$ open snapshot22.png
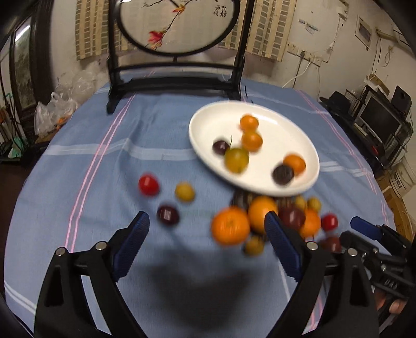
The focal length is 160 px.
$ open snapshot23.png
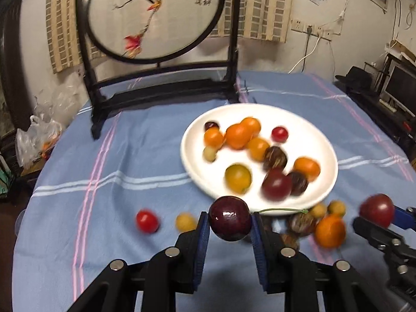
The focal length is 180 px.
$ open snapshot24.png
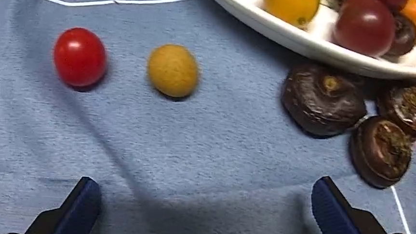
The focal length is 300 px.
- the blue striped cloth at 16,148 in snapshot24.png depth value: 12.0 cm
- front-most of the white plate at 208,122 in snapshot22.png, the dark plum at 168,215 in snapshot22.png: the dark plum
